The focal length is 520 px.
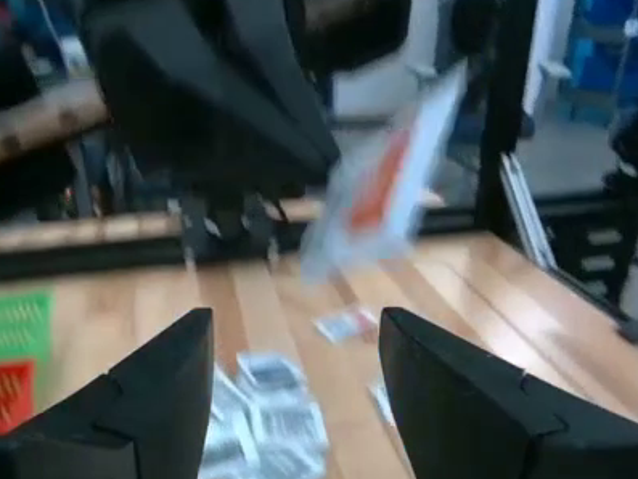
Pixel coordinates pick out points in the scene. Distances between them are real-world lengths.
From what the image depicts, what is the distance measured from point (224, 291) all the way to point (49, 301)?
0.195 metres

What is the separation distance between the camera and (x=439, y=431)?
0.083 m

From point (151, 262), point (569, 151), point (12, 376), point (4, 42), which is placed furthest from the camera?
point (569, 151)

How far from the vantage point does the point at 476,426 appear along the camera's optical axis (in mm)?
73

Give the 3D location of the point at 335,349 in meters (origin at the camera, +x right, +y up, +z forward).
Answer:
(0.014, -0.104, 0.498)

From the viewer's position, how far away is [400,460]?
1.244ft

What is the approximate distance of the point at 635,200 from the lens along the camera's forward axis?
2.603 ft

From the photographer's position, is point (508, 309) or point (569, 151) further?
point (569, 151)

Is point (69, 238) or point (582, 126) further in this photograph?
point (582, 126)

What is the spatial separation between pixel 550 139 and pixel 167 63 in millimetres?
4349

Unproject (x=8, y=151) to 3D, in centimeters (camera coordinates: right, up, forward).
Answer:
(-10.2, 2.9, 16.0)

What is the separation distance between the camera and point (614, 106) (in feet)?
13.916

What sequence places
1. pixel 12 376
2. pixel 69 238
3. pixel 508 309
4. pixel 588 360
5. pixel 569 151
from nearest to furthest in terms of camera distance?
1. pixel 12 376
2. pixel 588 360
3. pixel 508 309
4. pixel 69 238
5. pixel 569 151

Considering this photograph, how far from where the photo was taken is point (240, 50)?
156 mm

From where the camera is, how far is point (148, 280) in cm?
61.7

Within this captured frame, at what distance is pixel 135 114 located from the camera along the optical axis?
16.1 centimetres

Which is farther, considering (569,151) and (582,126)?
(582,126)

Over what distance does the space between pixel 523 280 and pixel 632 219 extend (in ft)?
0.891

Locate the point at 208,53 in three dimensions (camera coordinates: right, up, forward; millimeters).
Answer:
(-33, 55, 153)

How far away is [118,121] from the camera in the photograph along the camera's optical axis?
164 mm

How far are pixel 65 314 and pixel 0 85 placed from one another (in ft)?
1.495

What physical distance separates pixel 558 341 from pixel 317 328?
0.226m

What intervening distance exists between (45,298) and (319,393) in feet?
0.905
